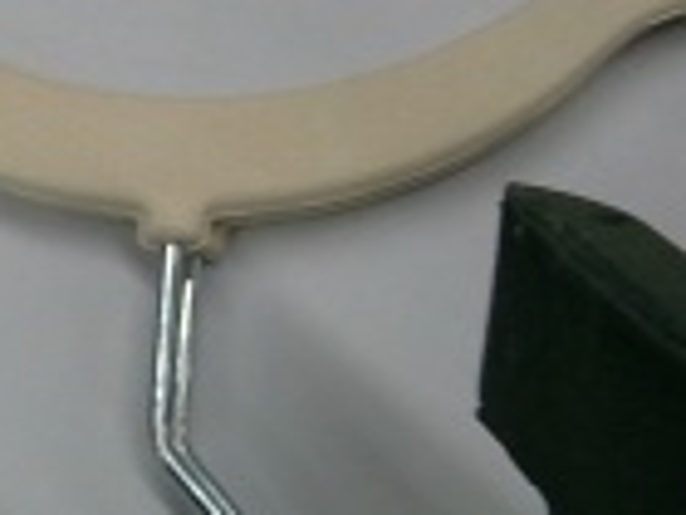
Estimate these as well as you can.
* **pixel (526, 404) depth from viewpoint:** 4 inches
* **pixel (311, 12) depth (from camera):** 6 inches
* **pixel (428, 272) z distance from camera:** 6 inches
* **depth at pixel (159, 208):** 6 inches
